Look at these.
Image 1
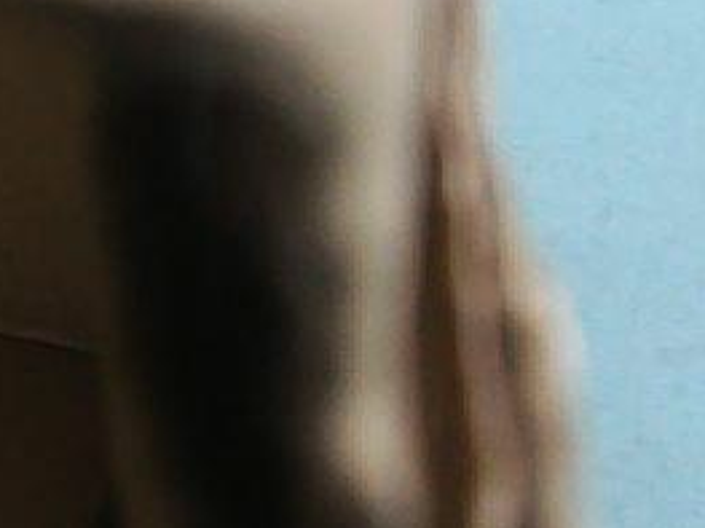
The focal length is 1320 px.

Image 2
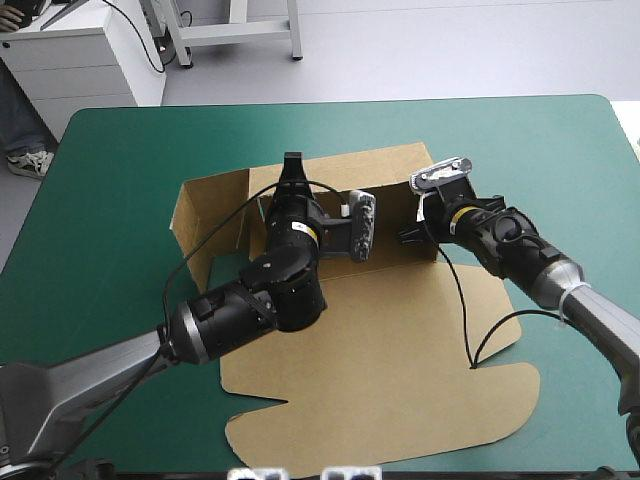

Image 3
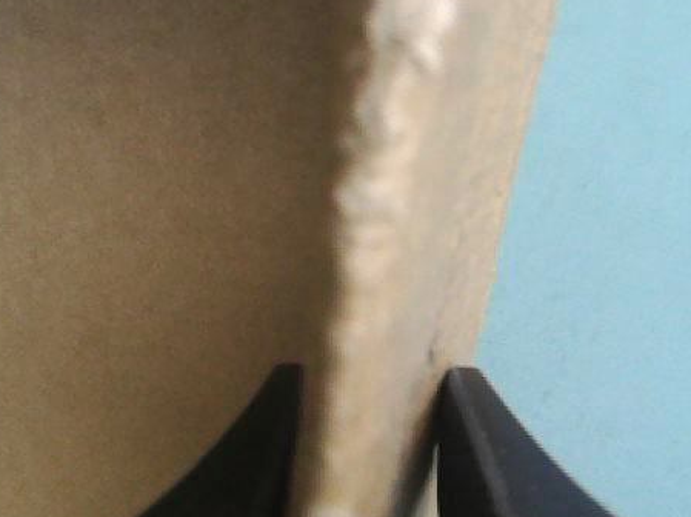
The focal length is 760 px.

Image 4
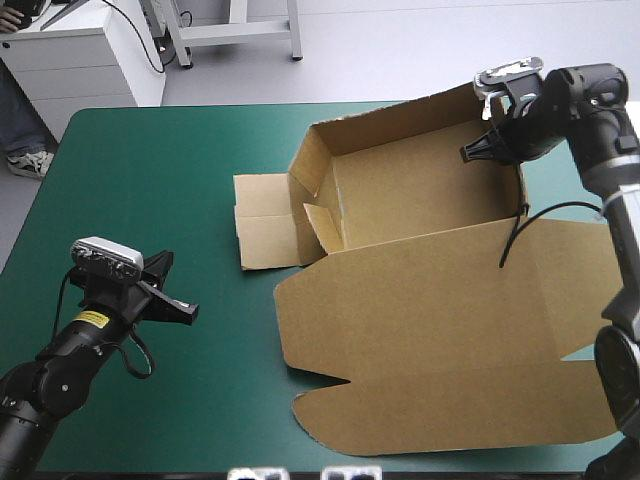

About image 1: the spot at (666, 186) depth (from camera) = 11.0 in
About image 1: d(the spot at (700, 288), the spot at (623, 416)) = 1.3 in
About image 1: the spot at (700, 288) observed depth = 10.7 in
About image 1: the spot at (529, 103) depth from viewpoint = 11.1 in
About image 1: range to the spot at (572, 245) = 10.6 in
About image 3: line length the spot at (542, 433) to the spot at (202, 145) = 9.8 in
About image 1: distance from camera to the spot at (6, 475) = 8.8 in
